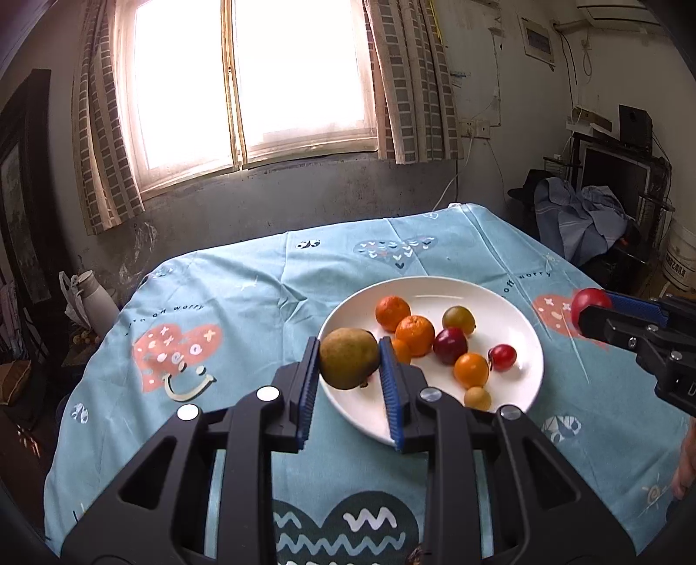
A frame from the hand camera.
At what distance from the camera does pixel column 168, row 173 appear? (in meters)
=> around 0.911 m
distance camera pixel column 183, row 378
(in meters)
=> around 0.269 m
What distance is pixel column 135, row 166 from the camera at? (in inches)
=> around 33.6 in
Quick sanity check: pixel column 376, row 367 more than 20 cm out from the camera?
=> nope
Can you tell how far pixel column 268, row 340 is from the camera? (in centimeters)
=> around 33.2 cm
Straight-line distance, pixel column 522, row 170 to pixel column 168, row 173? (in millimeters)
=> around 1706 mm
